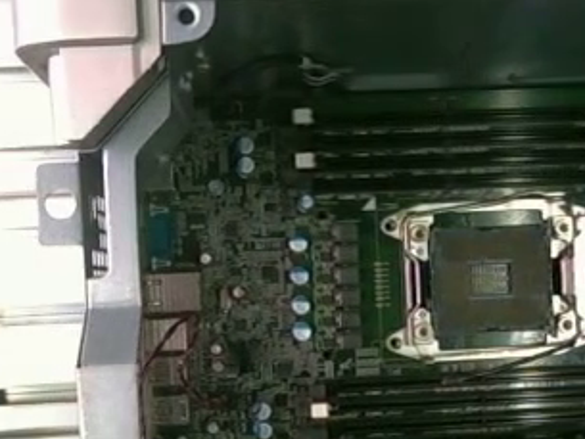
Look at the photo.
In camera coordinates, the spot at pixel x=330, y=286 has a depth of 0.36 metres.
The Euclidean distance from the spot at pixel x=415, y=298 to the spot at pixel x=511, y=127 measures 0.09 metres.
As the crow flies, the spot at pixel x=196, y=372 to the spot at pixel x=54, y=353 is 0.08 metres.
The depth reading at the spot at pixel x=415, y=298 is 0.36 metres.
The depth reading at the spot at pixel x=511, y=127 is 0.37 metres.
